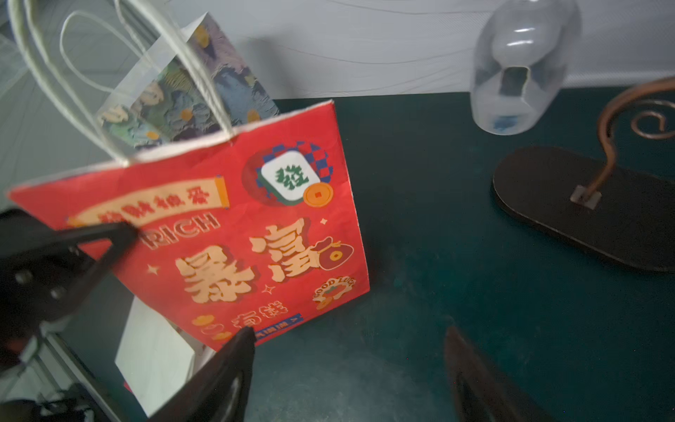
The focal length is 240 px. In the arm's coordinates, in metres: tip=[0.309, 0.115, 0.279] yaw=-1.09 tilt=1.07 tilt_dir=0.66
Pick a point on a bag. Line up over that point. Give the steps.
Bag: at (247, 251)
Spot straight below the gripper: (411, 362)
Offset right in the picture ≈ -0.124 m
Offset up in the picture ≈ 0.080 m
Picture right, in the arm's axes = (cos(yaw), sin(yaw)) = (cos(-1.09), sin(-1.09)) = (0.462, -0.887)
Picture up, in the arm's axes = (-sin(yaw), cos(yaw)) = (0.887, 0.462)
Move = offset right · picture right + offset up · picture up = -0.124 · (0.462, -0.887) + 0.080 · (0.887, 0.462) = (0.014, 0.147) m
Target = tip + move = (0.309, 0.115) + (0.014, 0.147) = (0.323, 0.262) m
Distance to move = √(0.014² + 0.147²) = 0.148 m
Already lined up (within 0.02 m)? 0.148 ≥ 0.02, so no
